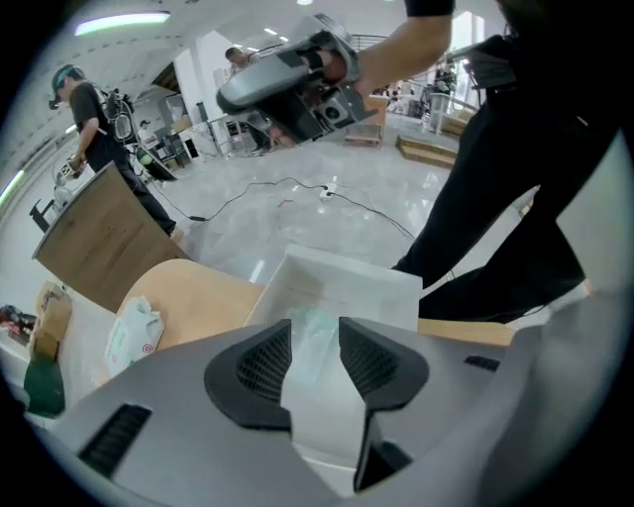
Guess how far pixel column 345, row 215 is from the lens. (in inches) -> about 41.1 inches
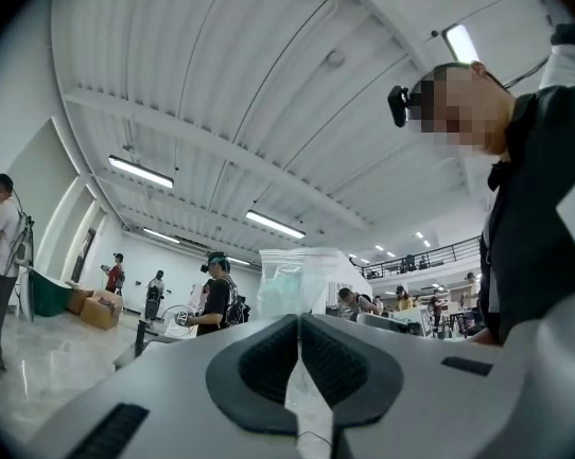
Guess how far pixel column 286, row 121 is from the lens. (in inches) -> about 60.6 inches
